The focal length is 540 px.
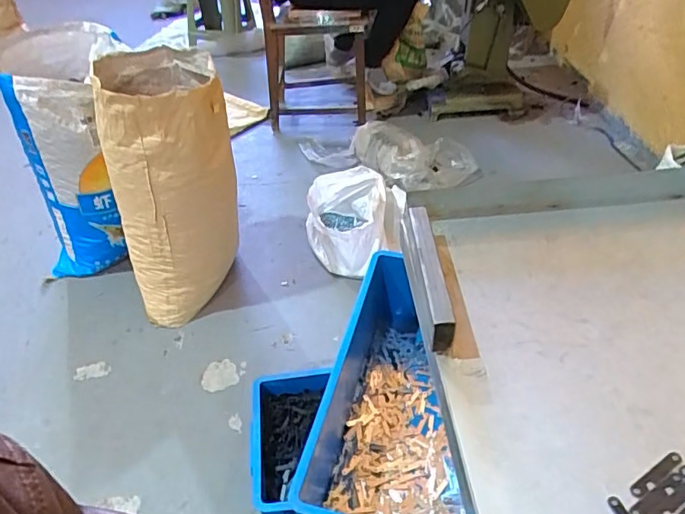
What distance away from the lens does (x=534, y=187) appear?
0.637 metres

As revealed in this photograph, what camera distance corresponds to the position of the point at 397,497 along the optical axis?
0.985 m

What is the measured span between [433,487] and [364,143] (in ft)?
5.485

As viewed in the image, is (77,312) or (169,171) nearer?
(169,171)

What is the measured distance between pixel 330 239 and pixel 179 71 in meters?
0.682

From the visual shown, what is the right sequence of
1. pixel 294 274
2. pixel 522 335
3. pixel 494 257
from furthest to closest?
pixel 294 274 > pixel 494 257 > pixel 522 335

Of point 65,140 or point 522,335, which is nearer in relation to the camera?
point 522,335

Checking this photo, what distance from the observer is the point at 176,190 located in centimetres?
136.3

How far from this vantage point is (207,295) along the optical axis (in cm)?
164.7

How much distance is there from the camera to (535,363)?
476mm

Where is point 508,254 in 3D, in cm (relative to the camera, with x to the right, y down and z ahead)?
(17.9, -0.3, 58.8)

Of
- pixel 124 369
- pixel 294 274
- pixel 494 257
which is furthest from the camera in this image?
pixel 294 274

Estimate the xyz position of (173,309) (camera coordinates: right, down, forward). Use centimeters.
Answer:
(-50.0, 15.6, 157.4)

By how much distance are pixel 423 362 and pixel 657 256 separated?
692 mm

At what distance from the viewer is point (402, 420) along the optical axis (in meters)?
1.106

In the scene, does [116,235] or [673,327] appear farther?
[116,235]

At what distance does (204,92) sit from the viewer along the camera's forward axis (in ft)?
4.244

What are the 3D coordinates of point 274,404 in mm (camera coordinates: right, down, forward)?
(-153, 328, 1197)

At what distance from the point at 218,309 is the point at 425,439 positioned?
2.794 ft

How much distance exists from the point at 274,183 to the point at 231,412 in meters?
1.101

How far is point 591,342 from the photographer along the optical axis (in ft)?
1.611

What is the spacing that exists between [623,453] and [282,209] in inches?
70.79

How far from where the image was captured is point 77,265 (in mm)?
1818
